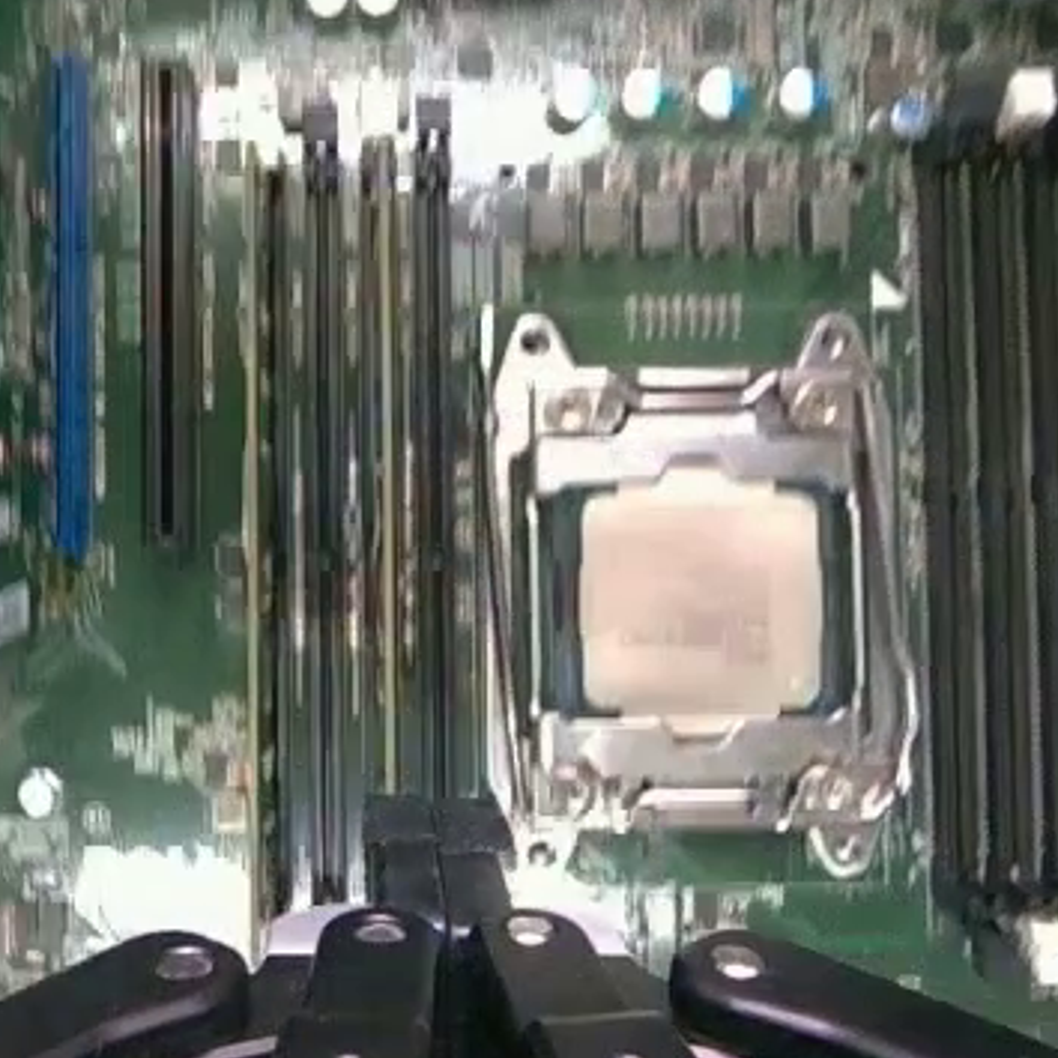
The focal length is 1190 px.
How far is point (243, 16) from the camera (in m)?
0.225
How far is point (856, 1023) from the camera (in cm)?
9.8
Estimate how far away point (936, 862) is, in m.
0.215
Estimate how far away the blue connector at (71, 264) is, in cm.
21.9
